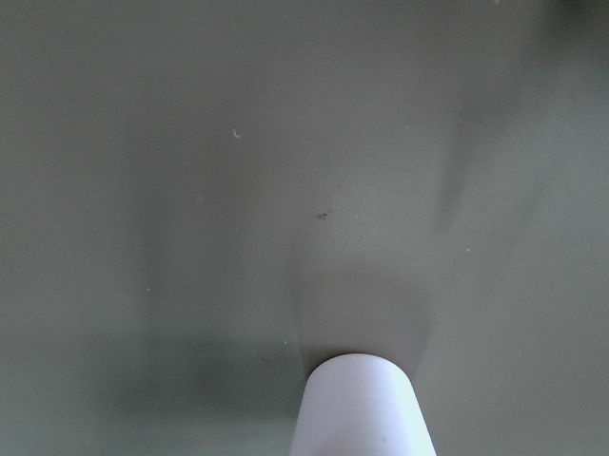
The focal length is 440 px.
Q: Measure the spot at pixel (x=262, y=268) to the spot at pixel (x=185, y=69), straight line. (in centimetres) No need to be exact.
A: It comes to 9 centimetres.
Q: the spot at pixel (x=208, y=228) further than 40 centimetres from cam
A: no
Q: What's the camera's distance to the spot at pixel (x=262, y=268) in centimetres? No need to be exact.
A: Somewhere near 21 centimetres.
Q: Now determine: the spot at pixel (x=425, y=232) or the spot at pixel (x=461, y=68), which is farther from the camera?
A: The spot at pixel (x=425, y=232), I'd say.
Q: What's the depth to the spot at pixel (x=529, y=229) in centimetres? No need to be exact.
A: 19 centimetres, roughly.
